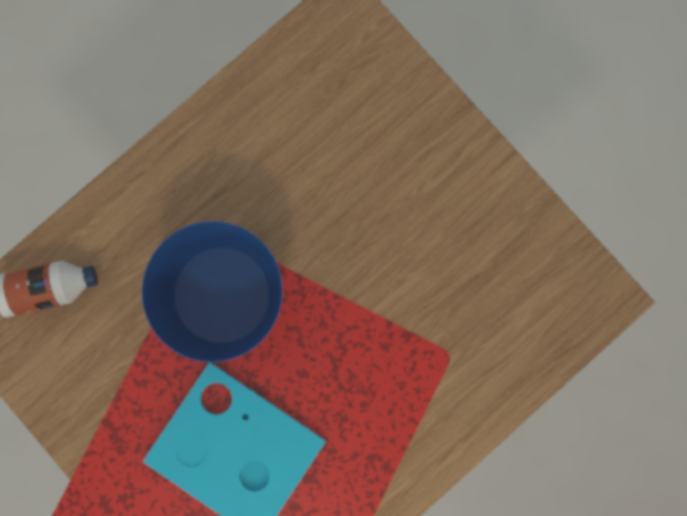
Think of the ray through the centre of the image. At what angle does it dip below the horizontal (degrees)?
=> 84
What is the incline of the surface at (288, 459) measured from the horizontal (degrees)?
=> 0
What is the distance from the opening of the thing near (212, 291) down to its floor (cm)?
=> 13
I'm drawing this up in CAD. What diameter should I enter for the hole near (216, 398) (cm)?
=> 5
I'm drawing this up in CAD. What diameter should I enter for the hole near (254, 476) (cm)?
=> 4
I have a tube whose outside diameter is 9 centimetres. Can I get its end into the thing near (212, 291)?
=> Yes.
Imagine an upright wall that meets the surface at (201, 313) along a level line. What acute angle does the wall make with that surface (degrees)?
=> 90
